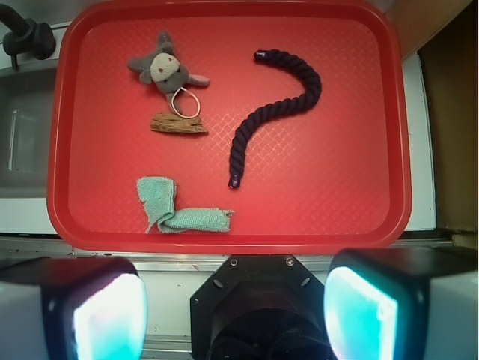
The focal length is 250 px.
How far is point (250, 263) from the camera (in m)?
0.265
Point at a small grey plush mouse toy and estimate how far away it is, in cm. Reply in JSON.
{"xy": [167, 70], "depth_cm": 26.5}
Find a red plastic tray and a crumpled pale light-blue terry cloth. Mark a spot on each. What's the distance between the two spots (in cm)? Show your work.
Red plastic tray: at (337, 195), depth ≈ 28.6 cm
Crumpled pale light-blue terry cloth: at (161, 199), depth ≈ 26.5 cm
Gap in the image plane ≈ 20.0 cm
Depth gap = 28.6 - 26.5 = 2.1 cm
Straight-line distance = sqrt(gap in the image plane^2 + depth gap^2) = sqrt(20.0^2 + 2.1^2) = 20.1 cm
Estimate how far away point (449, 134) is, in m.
0.268
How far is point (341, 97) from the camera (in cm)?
29.4
